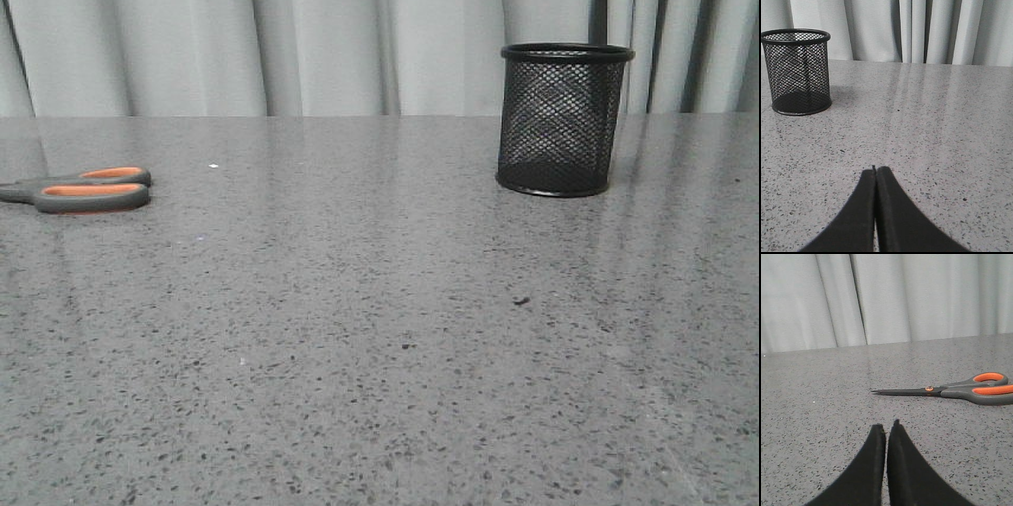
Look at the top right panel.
teleop check: sideways distance from claw to the bucket @ (797,71)?
1) left by 9.5 cm
2) right by 9.5 cm
1
Forward gap along the approach axis between gripper tips and the bucket @ (797,71)?
1) 22.8 cm
2) 15.4 cm
1
For the bucket @ (797,71), give the up-or-down offset from the gripper's boresight in the wrist image. Answer in centimeters.
Up by 0.9 cm
